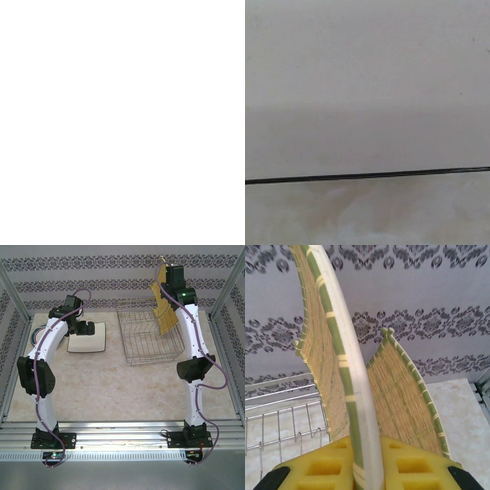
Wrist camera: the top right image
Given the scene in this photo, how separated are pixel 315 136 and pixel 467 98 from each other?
105 millimetres

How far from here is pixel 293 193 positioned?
0.273 m

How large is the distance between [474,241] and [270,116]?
0.160m

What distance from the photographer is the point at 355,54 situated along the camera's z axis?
271 mm

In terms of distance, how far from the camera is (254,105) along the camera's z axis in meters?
0.270

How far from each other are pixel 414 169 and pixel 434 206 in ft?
0.094

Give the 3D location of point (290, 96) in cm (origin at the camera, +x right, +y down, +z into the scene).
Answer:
(-5.0, -1.7, 27.1)

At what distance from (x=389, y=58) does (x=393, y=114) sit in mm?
37

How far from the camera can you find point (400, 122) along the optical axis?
0.274m

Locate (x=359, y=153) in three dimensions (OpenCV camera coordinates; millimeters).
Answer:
(-5, 20, 273)

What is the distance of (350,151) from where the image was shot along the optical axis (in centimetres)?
27.3

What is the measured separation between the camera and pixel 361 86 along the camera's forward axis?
272 millimetres

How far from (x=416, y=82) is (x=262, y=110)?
10.3 cm

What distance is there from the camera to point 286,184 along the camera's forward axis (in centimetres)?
27.3

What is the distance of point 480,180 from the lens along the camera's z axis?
277 mm

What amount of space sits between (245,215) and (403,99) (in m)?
0.128

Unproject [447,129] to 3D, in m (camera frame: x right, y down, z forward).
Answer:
(0.054, 0.005, 0.275)

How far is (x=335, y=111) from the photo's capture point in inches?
10.71
